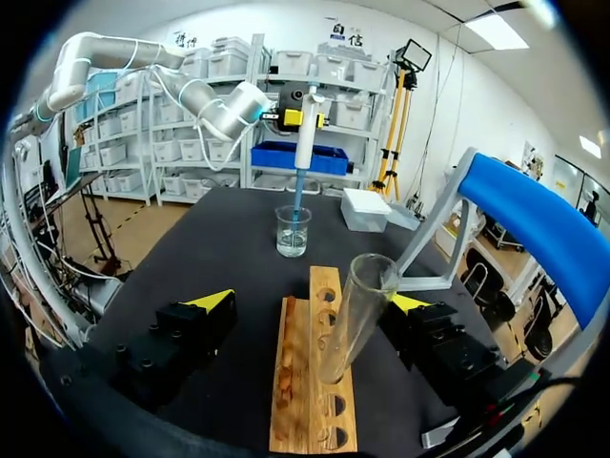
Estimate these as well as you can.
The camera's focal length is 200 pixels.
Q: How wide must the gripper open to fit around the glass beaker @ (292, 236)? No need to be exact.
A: Probably around 5 centimetres.
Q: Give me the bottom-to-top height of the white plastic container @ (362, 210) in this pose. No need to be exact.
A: It's 7 centimetres tall.
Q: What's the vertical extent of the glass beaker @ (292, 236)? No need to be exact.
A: I'd say 8 centimetres.
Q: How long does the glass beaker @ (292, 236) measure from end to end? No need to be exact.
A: I'd put the glass beaker @ (292, 236) at 9 centimetres.
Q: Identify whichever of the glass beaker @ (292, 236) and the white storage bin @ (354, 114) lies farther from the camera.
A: The white storage bin is further.
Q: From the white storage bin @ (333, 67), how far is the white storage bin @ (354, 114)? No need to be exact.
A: Straight line: 47 centimetres.
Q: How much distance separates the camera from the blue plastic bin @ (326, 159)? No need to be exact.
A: Its depth is about 163 centimetres.
